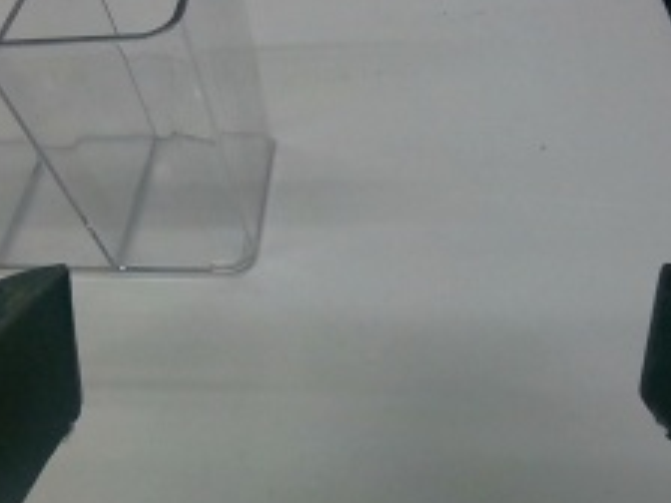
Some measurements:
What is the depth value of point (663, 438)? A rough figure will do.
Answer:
Point (663, 438) sits about 17 cm away.
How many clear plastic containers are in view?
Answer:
There is one clear plastic container in view.
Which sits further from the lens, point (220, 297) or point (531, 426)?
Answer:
It's point (220, 297).
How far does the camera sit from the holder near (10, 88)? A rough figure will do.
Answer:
Its depth is about 14 cm.
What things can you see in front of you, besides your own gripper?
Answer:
A clear plastic container, a pale surface
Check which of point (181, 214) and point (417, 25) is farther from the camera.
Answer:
Probably point (417, 25).
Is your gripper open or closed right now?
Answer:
Your gripper is open, with its fingers wide apart.
